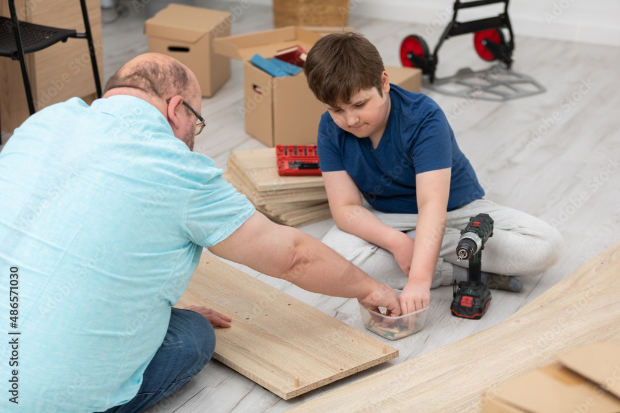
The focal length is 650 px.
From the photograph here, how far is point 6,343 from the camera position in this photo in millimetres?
1063

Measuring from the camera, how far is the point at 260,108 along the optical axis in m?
2.78

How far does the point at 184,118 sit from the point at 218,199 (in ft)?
0.58

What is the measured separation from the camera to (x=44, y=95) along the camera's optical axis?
2.80 metres

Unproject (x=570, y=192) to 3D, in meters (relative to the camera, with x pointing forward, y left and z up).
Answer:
(2.42, -0.97, 0.05)

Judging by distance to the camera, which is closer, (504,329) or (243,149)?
(504,329)

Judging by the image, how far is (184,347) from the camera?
137 centimetres

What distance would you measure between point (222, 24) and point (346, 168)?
1839 millimetres

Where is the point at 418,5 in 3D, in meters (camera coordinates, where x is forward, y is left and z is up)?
(4.66, -0.78, 1.45)

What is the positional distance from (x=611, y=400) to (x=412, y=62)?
2.72 m

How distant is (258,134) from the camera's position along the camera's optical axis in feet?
9.45

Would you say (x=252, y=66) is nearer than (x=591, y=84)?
Yes

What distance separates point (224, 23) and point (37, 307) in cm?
259

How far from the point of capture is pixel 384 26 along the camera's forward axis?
15.1 feet

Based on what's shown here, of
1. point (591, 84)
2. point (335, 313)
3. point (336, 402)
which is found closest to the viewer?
point (336, 402)

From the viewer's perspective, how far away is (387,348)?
4.97 feet

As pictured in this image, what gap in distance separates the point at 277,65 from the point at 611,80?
1.98m

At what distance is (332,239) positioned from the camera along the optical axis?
1.84 meters

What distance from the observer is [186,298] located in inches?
67.2

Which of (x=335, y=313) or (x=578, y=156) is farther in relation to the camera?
(x=578, y=156)

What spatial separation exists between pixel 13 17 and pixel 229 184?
1.44 m

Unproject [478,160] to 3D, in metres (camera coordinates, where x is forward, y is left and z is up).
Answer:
(2.70, -0.71, 0.19)

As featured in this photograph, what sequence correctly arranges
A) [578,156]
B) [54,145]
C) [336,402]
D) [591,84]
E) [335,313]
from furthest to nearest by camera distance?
[591,84], [578,156], [335,313], [336,402], [54,145]
